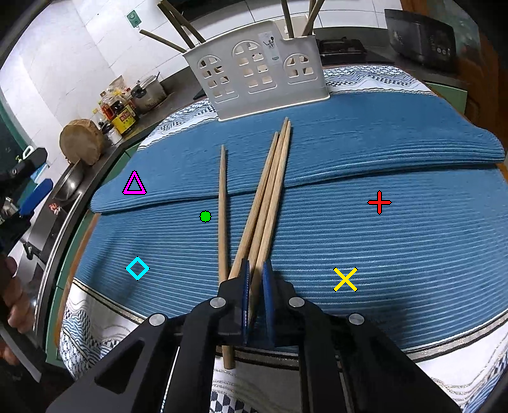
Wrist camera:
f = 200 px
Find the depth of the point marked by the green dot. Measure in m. 0.197 meters
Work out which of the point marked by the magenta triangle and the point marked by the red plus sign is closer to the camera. the point marked by the red plus sign
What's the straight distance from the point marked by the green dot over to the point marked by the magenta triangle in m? 0.197 meters
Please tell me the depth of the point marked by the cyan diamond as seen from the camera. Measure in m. 0.190 meters
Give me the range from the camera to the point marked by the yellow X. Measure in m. 0.116 meters
